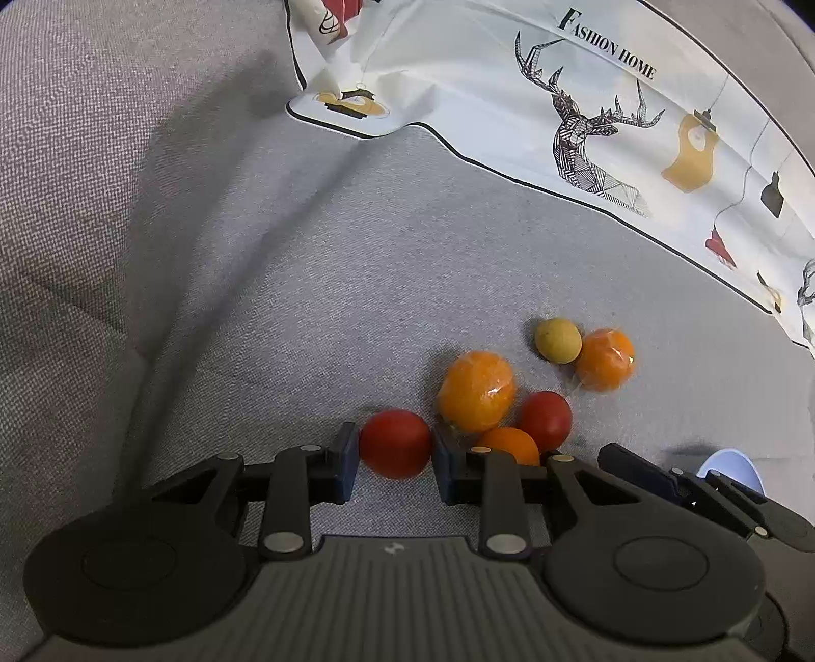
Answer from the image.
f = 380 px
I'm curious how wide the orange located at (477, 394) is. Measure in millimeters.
34 mm.
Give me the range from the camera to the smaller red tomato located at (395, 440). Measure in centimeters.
14 cm.
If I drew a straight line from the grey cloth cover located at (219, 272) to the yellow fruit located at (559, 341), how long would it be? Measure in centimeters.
19 cm.
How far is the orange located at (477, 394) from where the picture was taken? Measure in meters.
0.17 m.
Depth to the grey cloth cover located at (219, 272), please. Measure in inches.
7 in.
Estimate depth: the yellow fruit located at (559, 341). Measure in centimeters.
21 cm.
